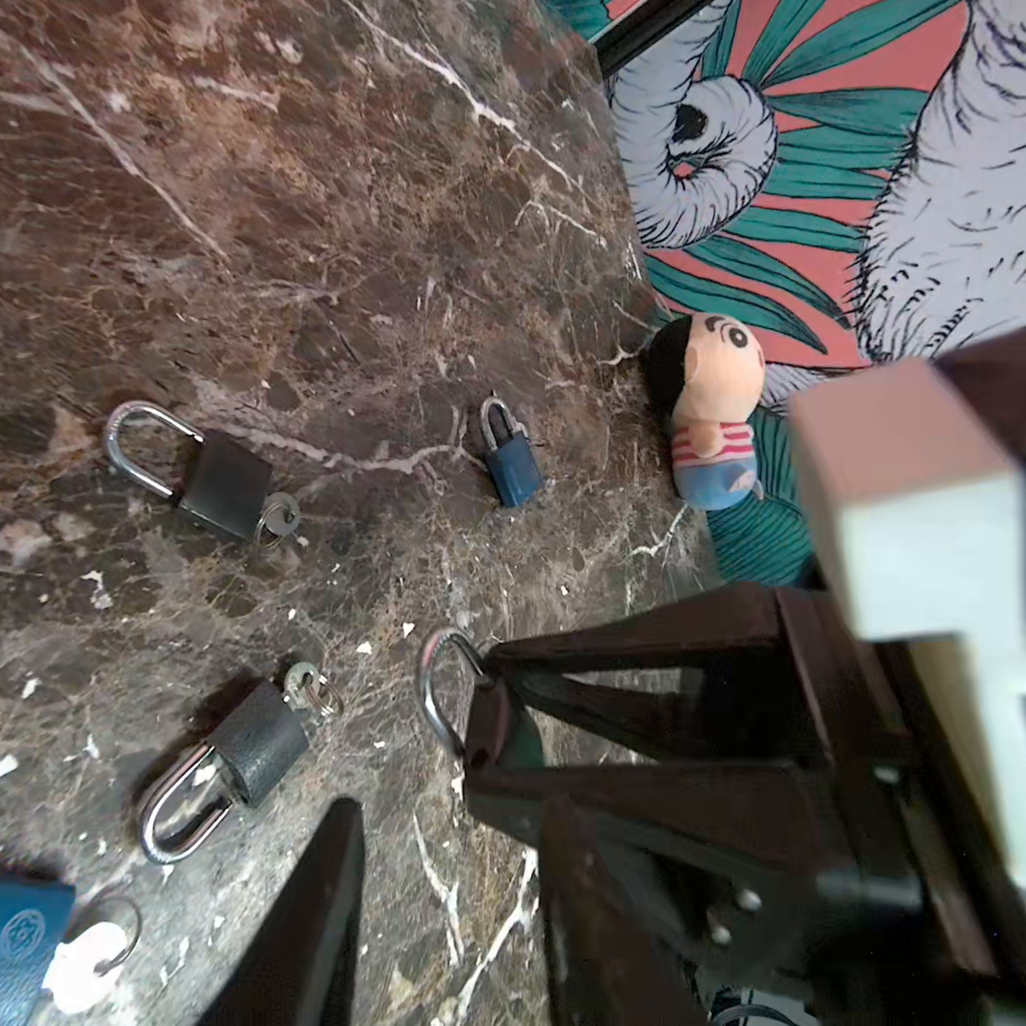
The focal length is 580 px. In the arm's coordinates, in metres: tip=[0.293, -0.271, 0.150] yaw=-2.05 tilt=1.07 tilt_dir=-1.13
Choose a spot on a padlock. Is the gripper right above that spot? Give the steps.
Padlock: pixel (514, 468)
Where the gripper would land: (113, 764)
Error right in the picture ~ 0.197 m
Error up in the picture ~ 0.141 m
Picture right, in the arm's axes = (cos(yaw), sin(yaw)) = (cos(-2.05), sin(-2.05)) = (-0.461, -0.887)
Picture up, in the arm's axes = (-sin(yaw), cos(yaw)) = (0.887, -0.461)
Move = error right * picture right + error up * picture up = 0.197 * (-0.461, -0.887) + 0.141 * (0.887, -0.461) = (0.034, -0.240) m
New position = tip + move = (0.293, -0.271) + (0.034, -0.240) = (0.327, -0.511) m
Length of the move = sqrt(0.034**2 + (-0.240)**2) = 0.242 m
Lined up (within 0.02 m)? 0.242 >= 0.02, so no
